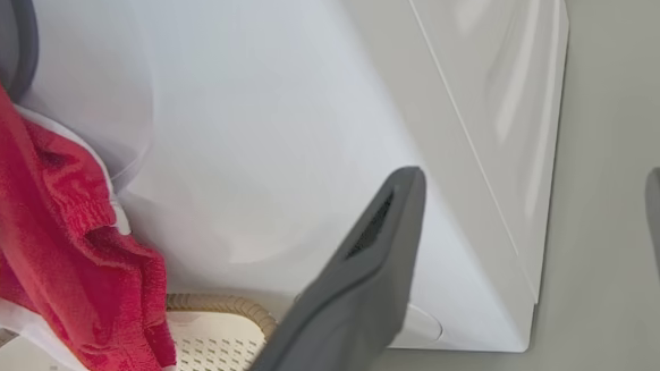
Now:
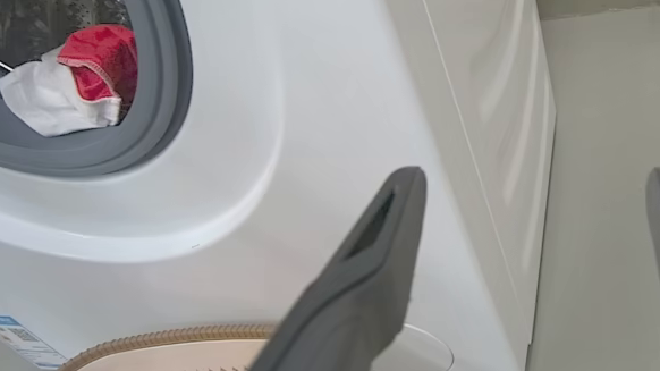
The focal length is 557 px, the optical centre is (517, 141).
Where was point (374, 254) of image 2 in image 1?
on the gripper
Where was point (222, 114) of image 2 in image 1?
[80, 30]
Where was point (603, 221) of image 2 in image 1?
[624, 153]
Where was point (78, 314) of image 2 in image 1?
hidden
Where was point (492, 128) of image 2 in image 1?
[478, 43]
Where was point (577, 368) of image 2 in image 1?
[592, 331]
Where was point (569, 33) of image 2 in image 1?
out of view
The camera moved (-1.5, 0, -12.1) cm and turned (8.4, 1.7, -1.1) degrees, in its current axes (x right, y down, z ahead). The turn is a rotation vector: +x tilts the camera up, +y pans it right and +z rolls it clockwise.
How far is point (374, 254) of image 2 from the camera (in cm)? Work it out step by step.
Same point in image 1: it moves with the camera, so can't triangulate
Depth by eye ≈ 8.8 cm
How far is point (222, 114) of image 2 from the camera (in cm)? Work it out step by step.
Same point in image 1: (80, 30)
Lens distortion: too large to triangulate
Depth by eye ≈ 38.8 cm
